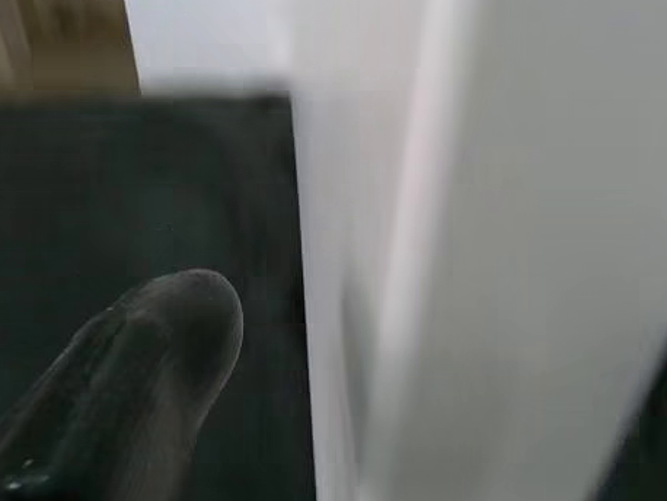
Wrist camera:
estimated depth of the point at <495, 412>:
7.4 cm
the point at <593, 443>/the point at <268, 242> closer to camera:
The point at <593, 443>
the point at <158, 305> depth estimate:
7.7 cm
